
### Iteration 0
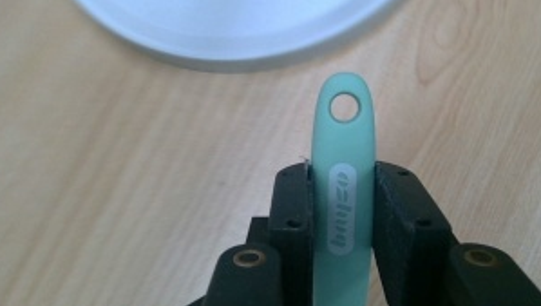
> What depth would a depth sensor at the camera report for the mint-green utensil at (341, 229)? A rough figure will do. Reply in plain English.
About 9 cm from the camera.

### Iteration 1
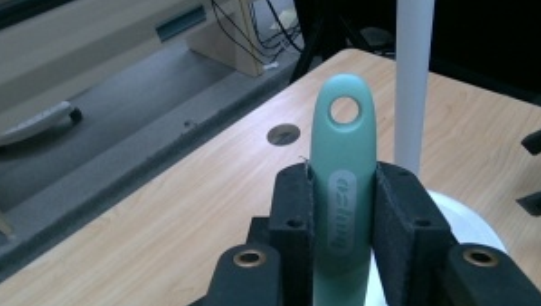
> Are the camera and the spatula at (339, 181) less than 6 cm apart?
No.
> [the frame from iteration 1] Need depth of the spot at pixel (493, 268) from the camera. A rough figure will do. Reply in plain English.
Maybe 6 cm.
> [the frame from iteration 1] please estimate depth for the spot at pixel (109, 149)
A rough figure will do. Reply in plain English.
Close to 171 cm.

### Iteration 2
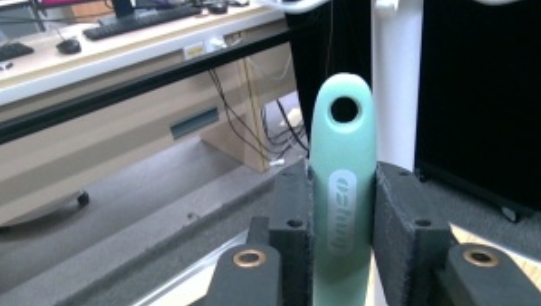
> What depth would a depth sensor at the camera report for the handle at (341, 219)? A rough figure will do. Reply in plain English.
The depth is 11 cm.
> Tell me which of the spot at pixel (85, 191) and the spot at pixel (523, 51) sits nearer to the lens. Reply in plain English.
The spot at pixel (523, 51) sits closer.

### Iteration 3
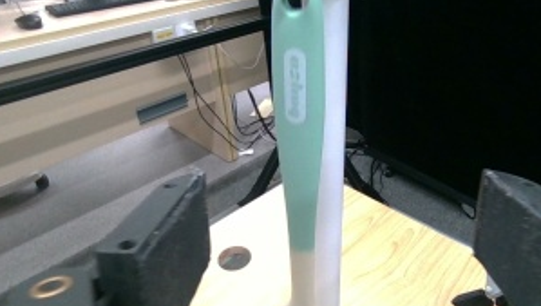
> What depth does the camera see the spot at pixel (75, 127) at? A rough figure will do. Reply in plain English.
About 144 cm from the camera.
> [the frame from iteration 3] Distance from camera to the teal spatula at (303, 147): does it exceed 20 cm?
No.
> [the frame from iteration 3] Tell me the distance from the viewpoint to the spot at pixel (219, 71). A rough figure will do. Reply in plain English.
I'd say 175 cm.
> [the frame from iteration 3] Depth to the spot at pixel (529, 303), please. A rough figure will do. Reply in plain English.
Maybe 8 cm.
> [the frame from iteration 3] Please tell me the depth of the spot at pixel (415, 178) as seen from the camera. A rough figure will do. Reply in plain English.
Close to 178 cm.
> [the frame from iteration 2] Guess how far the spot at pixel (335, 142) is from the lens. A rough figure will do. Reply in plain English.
Around 10 cm.
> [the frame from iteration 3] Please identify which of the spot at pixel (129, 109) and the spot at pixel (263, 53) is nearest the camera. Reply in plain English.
I'd say the spot at pixel (129, 109).
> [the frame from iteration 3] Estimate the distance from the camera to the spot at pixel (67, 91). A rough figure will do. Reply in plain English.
Approximately 138 cm.
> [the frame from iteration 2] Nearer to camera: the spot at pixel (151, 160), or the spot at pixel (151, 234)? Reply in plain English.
It's the spot at pixel (151, 234).
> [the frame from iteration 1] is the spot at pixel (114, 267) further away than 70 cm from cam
No.
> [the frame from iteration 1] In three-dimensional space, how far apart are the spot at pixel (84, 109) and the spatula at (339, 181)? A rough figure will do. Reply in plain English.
Roughly 212 cm in a straight line.
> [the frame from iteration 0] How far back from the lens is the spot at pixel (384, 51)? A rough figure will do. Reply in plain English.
The depth is 18 cm.
